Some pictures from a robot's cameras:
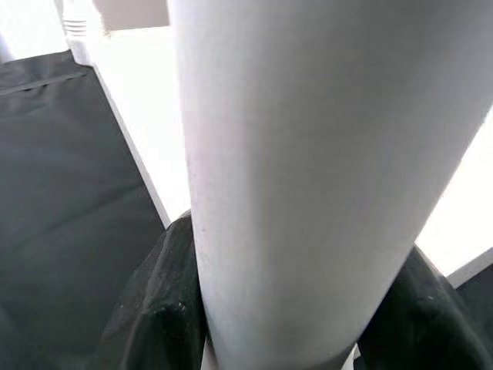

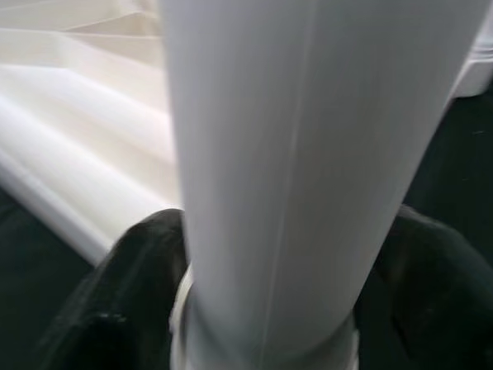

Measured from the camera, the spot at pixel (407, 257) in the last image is 3 in away.
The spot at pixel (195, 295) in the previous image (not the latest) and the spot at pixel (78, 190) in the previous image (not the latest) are 10 in apart.
